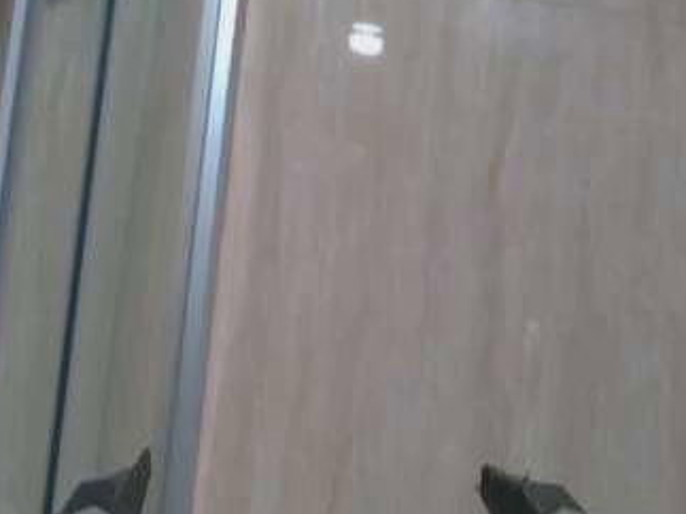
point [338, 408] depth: 70.5cm
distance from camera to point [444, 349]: 71.0cm
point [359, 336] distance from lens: 71.1cm
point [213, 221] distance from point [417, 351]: 22.9cm
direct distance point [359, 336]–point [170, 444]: 20.6cm
